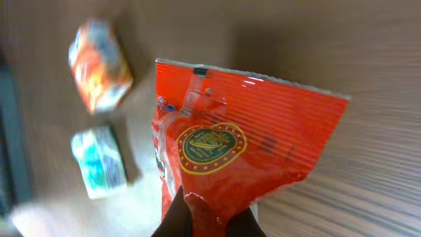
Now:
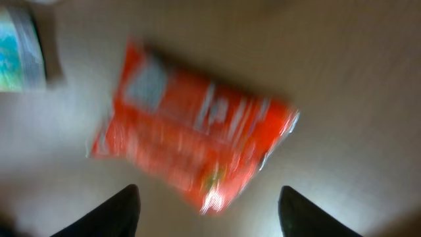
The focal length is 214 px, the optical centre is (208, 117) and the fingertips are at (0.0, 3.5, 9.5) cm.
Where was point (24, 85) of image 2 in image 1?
[107, 188]
